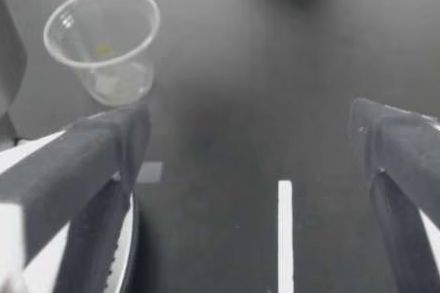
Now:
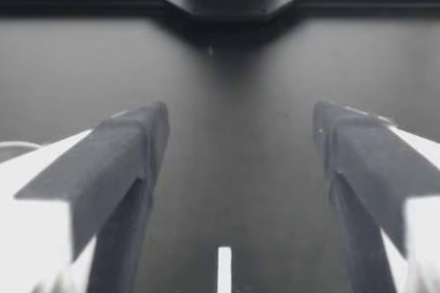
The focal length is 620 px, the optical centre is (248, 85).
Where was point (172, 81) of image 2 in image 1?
[226, 8]
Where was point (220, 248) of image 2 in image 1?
[280, 182]
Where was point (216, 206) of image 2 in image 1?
[275, 138]
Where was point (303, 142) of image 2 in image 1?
[367, 69]
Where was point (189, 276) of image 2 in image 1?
[248, 212]
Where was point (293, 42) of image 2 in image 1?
out of view
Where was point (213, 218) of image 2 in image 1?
[272, 152]
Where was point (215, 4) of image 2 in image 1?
out of view
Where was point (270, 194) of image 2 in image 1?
[332, 126]
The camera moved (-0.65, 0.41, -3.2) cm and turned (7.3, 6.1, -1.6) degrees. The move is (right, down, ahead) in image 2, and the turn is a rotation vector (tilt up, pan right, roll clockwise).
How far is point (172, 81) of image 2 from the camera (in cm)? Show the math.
In image 1: (226, 8)
Lens distortion: small
Corrected for the turn = (226, 8) rotated by (-7.3, -6.1, 1.6) degrees = (161, 86)
Parallax in x = 161 − 172 = -11 px
Pixels from centre = 161 − 248 = -87 px
Depth = (focal length × move right − pixels from centre × move ahead) ÷ parallax = (620 × (-0.65) − (-87) × (-3.2)) ÷ (-11) = (-403 − 278.4) ÷ (-11) = -681.4 ÷ (-11) = 61.9 cm
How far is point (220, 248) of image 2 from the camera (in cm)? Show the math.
In image 1: (280, 182)
Lens distortion: small
Corrected for the turn = (280, 182) rotated by (-7.3, -6.1, 1.6) degrees = (210, 265)
Parallax in y = 265 − 248 = 17 px
Pixels from centre = 265 − 85 = 180 px
Depth = (focal length × move down − pixels from centre × move ahead) ÷ parallax = (620 × 0.41 − 180 × (-3.2)) ÷ 17 = (254.2 − (-576)) ÷ 17 = 830.2 ÷ 17 = 48.8 cm
